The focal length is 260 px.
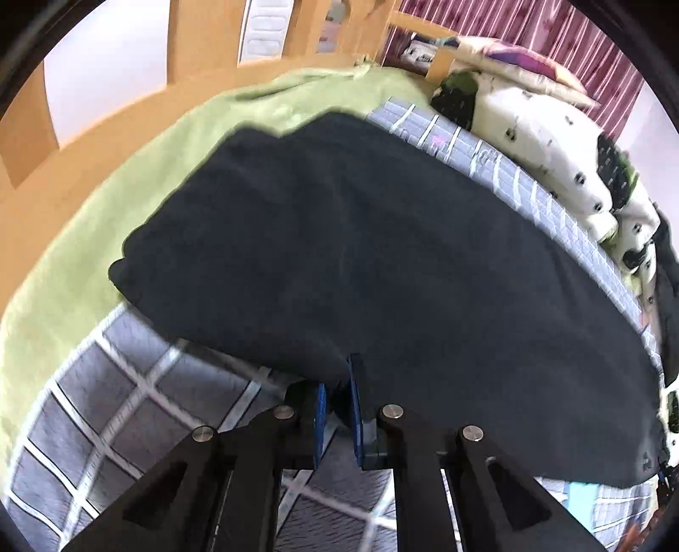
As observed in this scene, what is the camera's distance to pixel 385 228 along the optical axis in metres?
0.181

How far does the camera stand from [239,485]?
47mm

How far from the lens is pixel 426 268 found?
0.172 metres

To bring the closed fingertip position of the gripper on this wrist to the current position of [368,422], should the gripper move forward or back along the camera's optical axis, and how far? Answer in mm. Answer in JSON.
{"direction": "back", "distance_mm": 54}

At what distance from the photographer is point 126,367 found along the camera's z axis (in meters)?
0.090

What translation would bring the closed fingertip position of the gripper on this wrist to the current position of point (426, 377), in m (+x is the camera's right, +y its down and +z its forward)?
(0.050, 0.011, 0.002)

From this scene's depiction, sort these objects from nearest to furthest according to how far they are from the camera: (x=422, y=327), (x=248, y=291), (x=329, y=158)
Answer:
(x=248, y=291) → (x=422, y=327) → (x=329, y=158)

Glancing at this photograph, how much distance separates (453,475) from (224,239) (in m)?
0.150

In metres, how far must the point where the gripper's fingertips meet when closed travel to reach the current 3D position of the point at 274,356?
0.034

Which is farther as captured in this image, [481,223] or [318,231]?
[481,223]

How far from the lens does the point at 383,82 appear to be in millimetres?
510

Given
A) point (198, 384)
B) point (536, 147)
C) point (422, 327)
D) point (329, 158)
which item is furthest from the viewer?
point (536, 147)

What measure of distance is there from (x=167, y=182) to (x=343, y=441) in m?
0.213

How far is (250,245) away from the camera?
13.8 centimetres

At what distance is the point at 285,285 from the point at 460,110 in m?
0.581

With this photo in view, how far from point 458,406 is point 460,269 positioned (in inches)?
3.99

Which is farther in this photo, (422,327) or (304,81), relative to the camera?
(304,81)

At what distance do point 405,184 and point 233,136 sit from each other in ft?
0.524

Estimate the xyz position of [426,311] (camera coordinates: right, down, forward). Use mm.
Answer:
(56, 10, 153)

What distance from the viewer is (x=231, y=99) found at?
0.790 ft

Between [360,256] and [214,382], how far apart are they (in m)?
0.111

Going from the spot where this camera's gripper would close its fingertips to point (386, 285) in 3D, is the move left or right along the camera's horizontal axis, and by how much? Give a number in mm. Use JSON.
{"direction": "right", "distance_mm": 32}

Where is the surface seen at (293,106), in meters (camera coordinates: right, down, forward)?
(-0.054, -0.245, 0.274)

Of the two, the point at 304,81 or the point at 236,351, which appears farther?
the point at 304,81

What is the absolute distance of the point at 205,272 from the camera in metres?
0.121

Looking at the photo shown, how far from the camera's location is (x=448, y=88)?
1.404ft

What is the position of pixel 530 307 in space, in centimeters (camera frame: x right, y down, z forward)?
(17.2, 1.1, 18.4)
